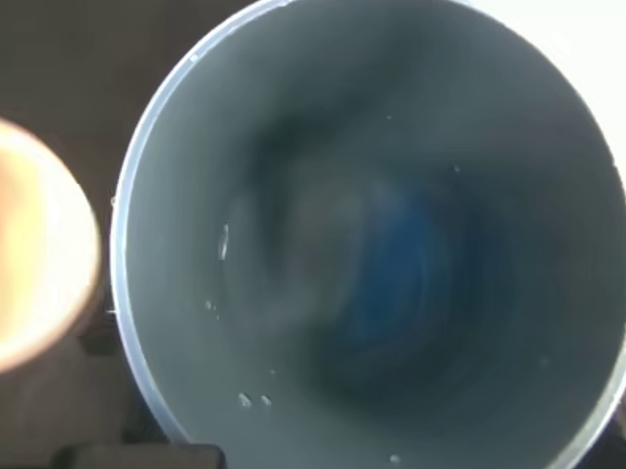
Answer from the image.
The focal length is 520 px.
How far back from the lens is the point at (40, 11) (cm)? roughly 26.3cm
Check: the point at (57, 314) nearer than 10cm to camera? no
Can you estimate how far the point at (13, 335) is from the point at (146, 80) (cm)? roughly 18.3cm
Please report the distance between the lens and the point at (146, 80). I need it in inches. roughly 12.3in
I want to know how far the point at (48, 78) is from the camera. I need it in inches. roughly 10.6in
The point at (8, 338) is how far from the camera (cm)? roughly 17.4cm
